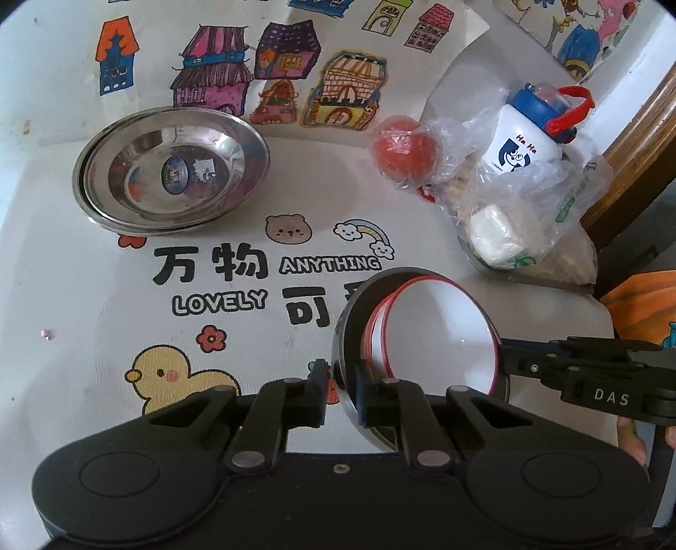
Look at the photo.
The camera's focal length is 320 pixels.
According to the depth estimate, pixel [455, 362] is 165 millimetres from the camera.
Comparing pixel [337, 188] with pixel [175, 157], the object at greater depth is pixel [337, 188].
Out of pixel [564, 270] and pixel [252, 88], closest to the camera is pixel [252, 88].
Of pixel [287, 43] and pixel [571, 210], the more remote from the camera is pixel [571, 210].
